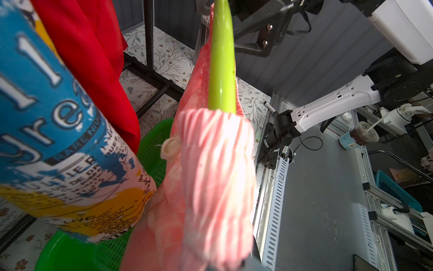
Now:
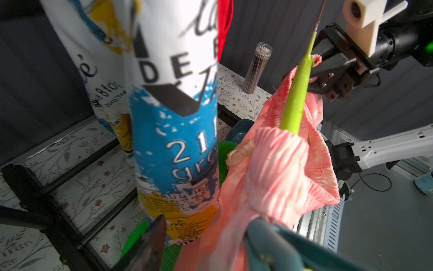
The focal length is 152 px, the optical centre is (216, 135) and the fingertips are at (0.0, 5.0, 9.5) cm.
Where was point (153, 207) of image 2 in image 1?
[22, 206]
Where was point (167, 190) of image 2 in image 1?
[13, 177]
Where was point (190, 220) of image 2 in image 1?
[100, 210]
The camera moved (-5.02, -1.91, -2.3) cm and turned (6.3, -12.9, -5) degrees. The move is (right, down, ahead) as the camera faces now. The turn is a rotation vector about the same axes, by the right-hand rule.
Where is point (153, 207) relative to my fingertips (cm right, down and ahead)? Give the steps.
Same point in image 1: (22, 206)
Lens distortion: small
Corrected for the turn = (22, 206) rotated by (-6.3, 12.9, 5) degrees = (82, 196)
Parallax in x = 82 − 153 = -71 px
Pixels from centre = 82 − 216 = -134 px
Depth = (focal length × move right − pixels from centre × move ahead) ÷ parallax = (152 × (-5.02) − (-134) × (-2.3)) ÷ (-71) = (-763.04 − 308.2) ÷ (-71) = -1071.24 ÷ (-71) = 15.1 cm
Right of the camera ≈ -6.3 cm
Down from the camera ≈ 6.7 cm
From the fingertips = (right, down, depth) − fingertips = (-6.3, 6.7, 15.1) − (0.0, 5.0, 9.5) = (-6.3, 1.7, 5.6) cm
Would the fingertips close on that exact spot? no
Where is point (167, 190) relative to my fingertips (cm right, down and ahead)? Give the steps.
Same point in image 1: (13, 177)
Lens distortion: small
Corrected for the turn = (13, 177) rotated by (-6.3, 12.9, 5) degrees = (81, 171)
Parallax in x = 81 − 167 = -86 px
Pixels from centre = 81 − 216 = -135 px
Depth = (focal length × move right − pixels from centre × move ahead) ÷ parallax = (152 × (-5.02) − (-135) × (-2.3)) ÷ (-86) = (-763.04 − 310.5) ÷ (-86) = -1073.54 ÷ (-86) = 12.5 cm
Right of the camera ≈ -4.0 cm
Down from the camera ≈ 4.2 cm
From the fingertips = (right, down, depth) − fingertips = (-4.0, 4.2, 12.5) − (0.0, 5.0, 9.5) = (-4.0, -0.8, 3.0) cm
Would the fingertips close on that exact spot? no
